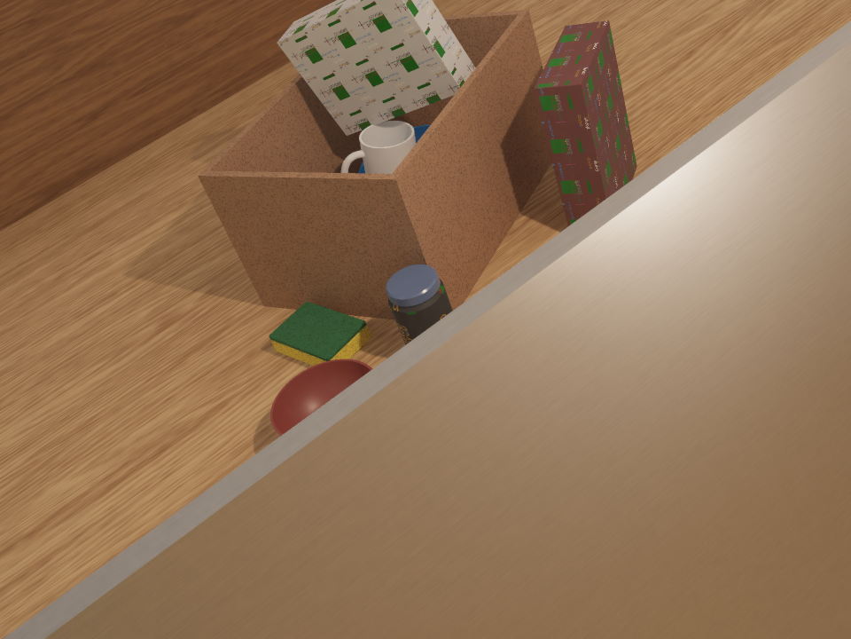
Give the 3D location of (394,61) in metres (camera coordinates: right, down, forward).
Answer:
(-0.041, -0.334, 1.314)

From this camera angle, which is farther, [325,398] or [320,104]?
[320,104]

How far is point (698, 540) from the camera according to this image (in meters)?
0.890

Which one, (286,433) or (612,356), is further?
(612,356)

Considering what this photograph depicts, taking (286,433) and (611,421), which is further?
(611,421)

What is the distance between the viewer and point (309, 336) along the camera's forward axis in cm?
128.4

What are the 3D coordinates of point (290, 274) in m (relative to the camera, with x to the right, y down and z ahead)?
(-0.179, -0.059, 1.340)

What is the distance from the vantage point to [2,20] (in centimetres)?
172.9

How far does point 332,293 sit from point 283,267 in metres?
0.076

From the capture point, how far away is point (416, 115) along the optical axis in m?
1.580

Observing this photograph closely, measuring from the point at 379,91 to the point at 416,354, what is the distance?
2.665 ft

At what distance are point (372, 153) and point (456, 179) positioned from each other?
0.167 metres

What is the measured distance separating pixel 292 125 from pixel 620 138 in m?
0.454

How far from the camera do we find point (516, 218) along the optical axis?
1.399 meters

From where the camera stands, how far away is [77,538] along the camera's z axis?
45.94 inches

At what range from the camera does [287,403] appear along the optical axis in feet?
3.892

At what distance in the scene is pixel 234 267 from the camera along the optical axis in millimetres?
1521
